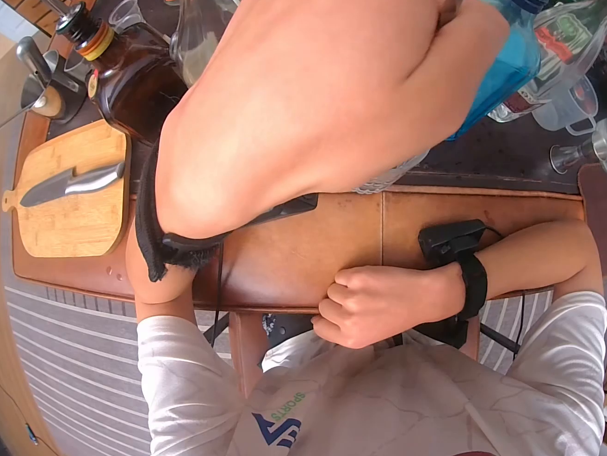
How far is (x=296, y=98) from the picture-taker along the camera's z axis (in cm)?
6.5

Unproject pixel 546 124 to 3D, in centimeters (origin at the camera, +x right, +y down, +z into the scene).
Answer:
(34.4, -15.0, 27.4)

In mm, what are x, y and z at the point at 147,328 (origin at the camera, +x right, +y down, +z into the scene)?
(-141, 89, 216)

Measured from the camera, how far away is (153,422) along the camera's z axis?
174 mm

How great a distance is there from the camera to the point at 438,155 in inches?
11.31

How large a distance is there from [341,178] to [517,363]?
35.8 cm

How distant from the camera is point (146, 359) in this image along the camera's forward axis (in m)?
0.205

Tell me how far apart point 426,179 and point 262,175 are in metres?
0.255

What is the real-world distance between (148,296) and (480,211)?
0.360m

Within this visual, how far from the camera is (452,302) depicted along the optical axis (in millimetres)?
234

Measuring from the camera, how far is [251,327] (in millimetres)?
575

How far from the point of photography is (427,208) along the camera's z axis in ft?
0.931

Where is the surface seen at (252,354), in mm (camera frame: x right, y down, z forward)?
(-115, 271, 566)

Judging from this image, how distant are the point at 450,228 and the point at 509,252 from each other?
7.1 centimetres

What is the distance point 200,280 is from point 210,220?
0.747 feet

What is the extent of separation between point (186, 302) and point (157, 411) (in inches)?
4.46

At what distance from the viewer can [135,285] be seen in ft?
0.775

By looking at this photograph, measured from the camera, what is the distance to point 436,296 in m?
0.235

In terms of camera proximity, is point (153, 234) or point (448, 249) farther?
point (448, 249)
